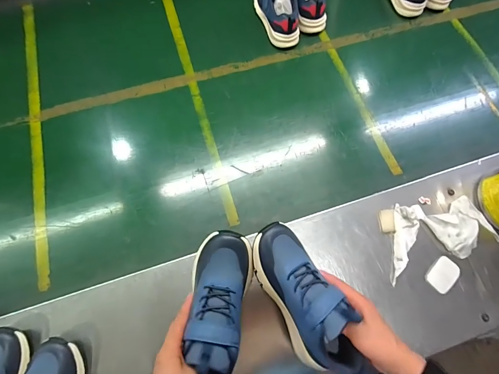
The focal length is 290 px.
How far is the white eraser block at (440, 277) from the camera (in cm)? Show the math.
Endpoints: (454, 262), (433, 287)
Actual size ≈ 5.9 cm
Apparent size = √((454 − 433)² + (287 − 262)²) = 33 px
Distance from the camera = focal length × actual size ÷ apparent size = 290 × 5.9 ÷ 33 = 51.8 cm
